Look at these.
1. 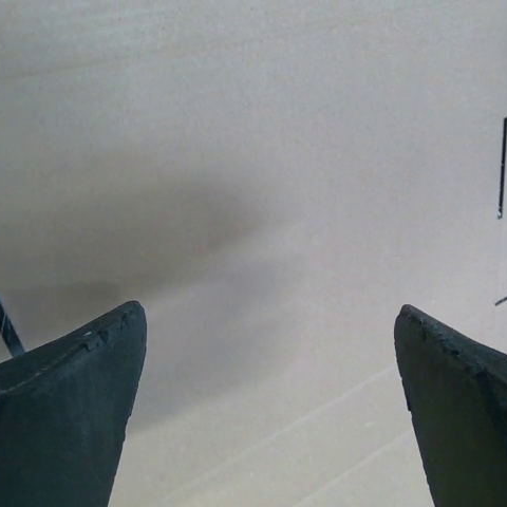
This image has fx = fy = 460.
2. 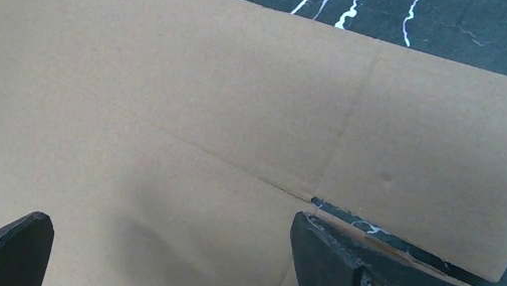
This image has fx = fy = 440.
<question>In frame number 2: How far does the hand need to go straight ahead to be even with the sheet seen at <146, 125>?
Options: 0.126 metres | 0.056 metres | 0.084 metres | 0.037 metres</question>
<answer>0.056 metres</answer>
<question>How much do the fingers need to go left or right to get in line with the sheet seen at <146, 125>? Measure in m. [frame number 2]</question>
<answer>left by 0.011 metres</answer>
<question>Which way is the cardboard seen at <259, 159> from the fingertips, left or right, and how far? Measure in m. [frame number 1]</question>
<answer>left by 0.004 metres</answer>
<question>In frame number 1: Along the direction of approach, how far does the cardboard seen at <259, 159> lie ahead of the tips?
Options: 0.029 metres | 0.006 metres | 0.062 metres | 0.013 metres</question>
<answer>0.062 metres</answer>
